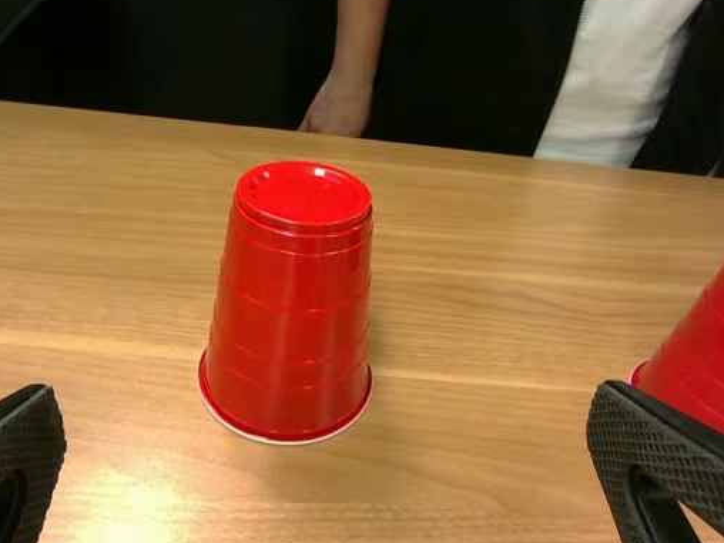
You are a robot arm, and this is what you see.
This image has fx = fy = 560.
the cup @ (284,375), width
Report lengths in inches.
2.7 inches.

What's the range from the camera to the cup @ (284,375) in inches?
10.0 inches.

